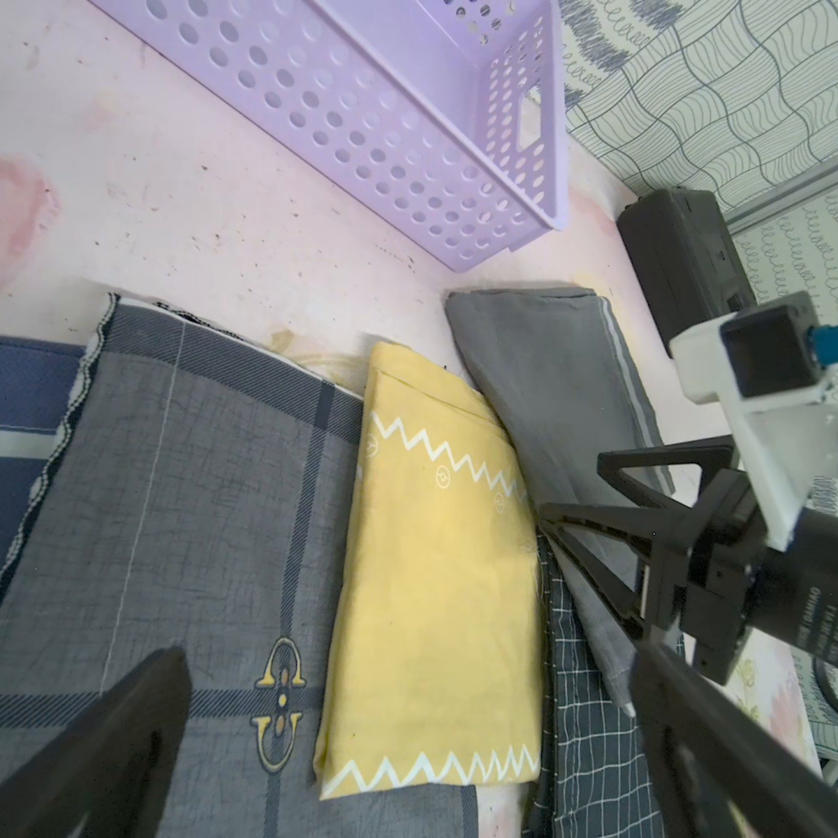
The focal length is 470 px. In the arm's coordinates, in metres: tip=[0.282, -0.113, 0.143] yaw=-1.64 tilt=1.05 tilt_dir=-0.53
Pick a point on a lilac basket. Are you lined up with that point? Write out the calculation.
Lilac basket: at (387, 89)
Spot straight below the gripper: (233, 656)
Offset right in the picture ≈ 0.018 m
Offset up in the picture ≈ 0.235 m
Picture right, in the arm's axes = (cos(yaw), sin(yaw)) = (cos(-1.64), sin(-1.64)) = (-0.069, -0.998)
Picture up, in the arm's axes = (-sin(yaw), cos(yaw)) = (0.998, -0.069)
Move = offset right * picture right + offset up * picture up = 0.018 * (-0.069, -0.998) + 0.235 * (0.998, -0.069) = (0.233, -0.034) m
Goal = tip + move = (0.282, -0.113) + (0.233, -0.034) = (0.515, -0.147) m
Length of the move = sqrt(0.233^2 + (-0.034)^2) = 0.235 m
Lined up (within 0.02 m)? 0.235 >= 0.02, so no
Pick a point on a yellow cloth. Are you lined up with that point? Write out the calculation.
Yellow cloth: at (434, 691)
Spot straight below the gripper: (233, 656)
Offset right in the picture ≈ 0.095 m
Offset up in the picture ≈ -0.016 m
Picture right, in the arm's axes = (cos(yaw), sin(yaw)) = (cos(-1.64), sin(-1.64)) = (-0.069, -0.998)
Picture up, in the arm's axes = (-sin(yaw), cos(yaw)) = (0.998, -0.069)
Move = offset right * picture right + offset up * picture up = 0.095 * (-0.069, -0.998) + (-0.016) * (0.998, -0.069) = (-0.023, -0.094) m
Goal = tip + move = (0.282, -0.113) + (-0.023, -0.094) = (0.259, -0.207) m
Length of the move = sqrt((-0.023)^2 + (-0.094)^2) = 0.097 m
Lined up (within 0.02 m)? 0.097 >= 0.02, so no
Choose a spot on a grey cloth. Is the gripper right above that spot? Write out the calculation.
Grey cloth: at (541, 347)
Spot straight below the gripper: (233, 656)
Offset right in the picture ≈ 0.203 m
Offset up in the picture ≈ 0.194 m
Picture right, in the arm's axes = (cos(yaw), sin(yaw)) = (cos(-1.64), sin(-1.64)) = (-0.069, -0.998)
Picture up, in the arm's axes = (-sin(yaw), cos(yaw)) = (0.998, -0.069)
Move = offset right * picture right + offset up * picture up = 0.203 * (-0.069, -0.998) + 0.194 * (0.998, -0.069) = (0.180, -0.216) m
Goal = tip + move = (0.282, -0.113) + (0.180, -0.216) = (0.462, -0.329) m
Length of the move = sqrt(0.180^2 + (-0.216)^2) = 0.281 m
Lined up (within 0.02 m)? 0.281 >= 0.02, so no
